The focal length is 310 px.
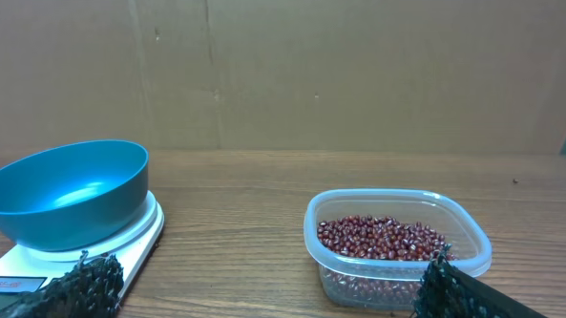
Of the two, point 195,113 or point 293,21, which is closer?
point 293,21

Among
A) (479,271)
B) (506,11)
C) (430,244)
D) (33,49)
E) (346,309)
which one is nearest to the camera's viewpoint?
(479,271)

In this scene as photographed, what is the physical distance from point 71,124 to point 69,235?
17.72 inches

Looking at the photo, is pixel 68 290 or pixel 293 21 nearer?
pixel 68 290

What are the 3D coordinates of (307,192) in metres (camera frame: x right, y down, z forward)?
(0.038, 0.052, 0.484)

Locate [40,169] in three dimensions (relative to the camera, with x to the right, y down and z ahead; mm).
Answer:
(-303, 13, 376)

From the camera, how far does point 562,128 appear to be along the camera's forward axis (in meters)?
0.590

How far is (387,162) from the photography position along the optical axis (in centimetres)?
57.7

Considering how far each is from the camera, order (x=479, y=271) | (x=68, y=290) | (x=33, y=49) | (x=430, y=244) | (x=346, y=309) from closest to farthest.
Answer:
(x=68, y=290) < (x=479, y=271) < (x=346, y=309) < (x=430, y=244) < (x=33, y=49)

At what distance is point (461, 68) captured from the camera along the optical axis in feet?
1.812

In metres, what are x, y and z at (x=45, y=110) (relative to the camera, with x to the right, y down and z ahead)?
(-0.497, -0.102, 0.630)

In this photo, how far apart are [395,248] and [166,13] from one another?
0.520 metres

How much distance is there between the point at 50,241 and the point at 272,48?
43.5 centimetres

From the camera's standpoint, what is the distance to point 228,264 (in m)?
0.346

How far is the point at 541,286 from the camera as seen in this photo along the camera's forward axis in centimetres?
31.6

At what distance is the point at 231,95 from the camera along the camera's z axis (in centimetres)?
59.4

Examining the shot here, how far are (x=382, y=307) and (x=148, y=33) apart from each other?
0.561m

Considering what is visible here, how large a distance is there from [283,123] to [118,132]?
0.347 m

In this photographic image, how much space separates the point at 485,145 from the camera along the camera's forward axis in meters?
0.612

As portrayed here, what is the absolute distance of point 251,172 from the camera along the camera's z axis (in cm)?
54.6

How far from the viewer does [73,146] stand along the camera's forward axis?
39.9 cm

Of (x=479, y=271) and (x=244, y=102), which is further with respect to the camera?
(x=244, y=102)

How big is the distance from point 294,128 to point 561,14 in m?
0.470
